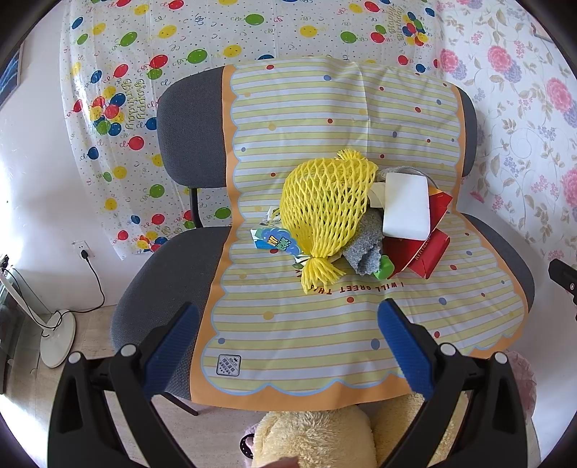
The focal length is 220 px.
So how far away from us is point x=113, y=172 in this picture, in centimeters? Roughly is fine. 50
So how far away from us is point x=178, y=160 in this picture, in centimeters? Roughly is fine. 42
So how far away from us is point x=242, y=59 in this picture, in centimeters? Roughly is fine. 43
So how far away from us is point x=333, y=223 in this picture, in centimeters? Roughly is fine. 28
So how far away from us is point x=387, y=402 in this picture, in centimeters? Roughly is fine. 25
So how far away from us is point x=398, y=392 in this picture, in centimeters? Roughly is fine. 21
